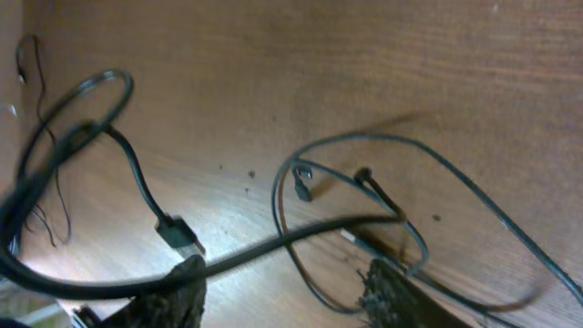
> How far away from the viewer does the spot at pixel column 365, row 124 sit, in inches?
9.8 inches
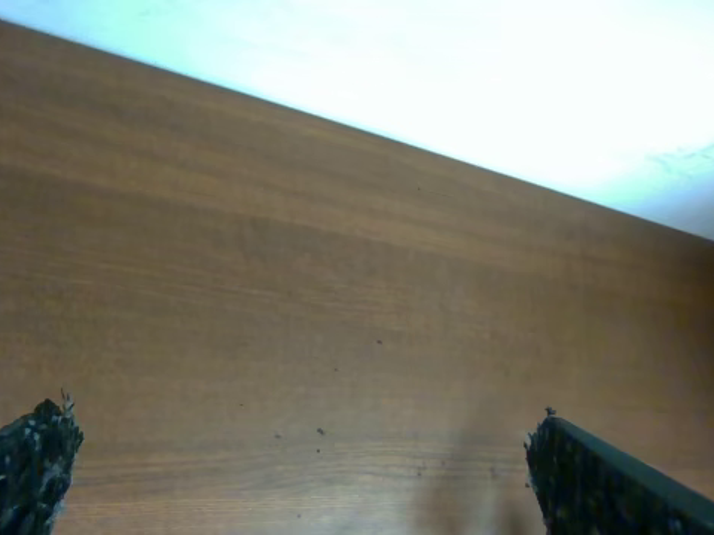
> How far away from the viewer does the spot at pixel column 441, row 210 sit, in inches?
26.2 inches
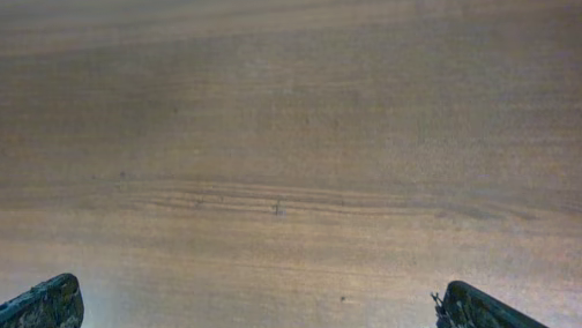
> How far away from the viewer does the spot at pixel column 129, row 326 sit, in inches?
18.7 inches
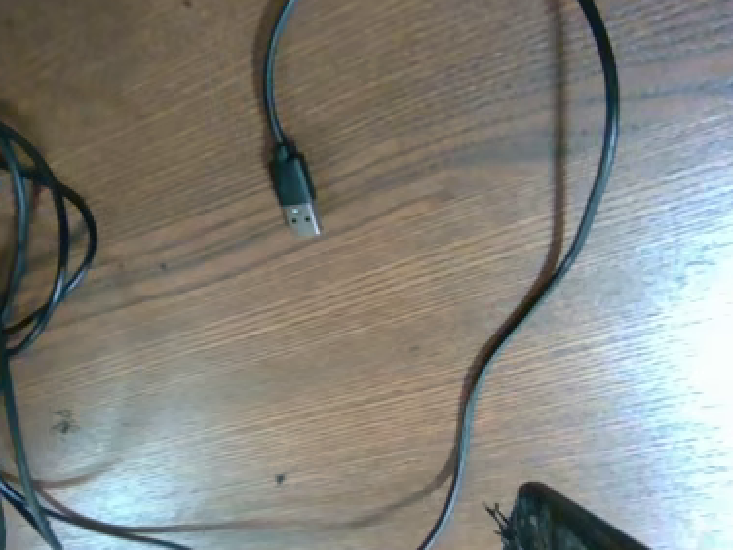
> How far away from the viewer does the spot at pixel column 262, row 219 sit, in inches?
9.5 inches
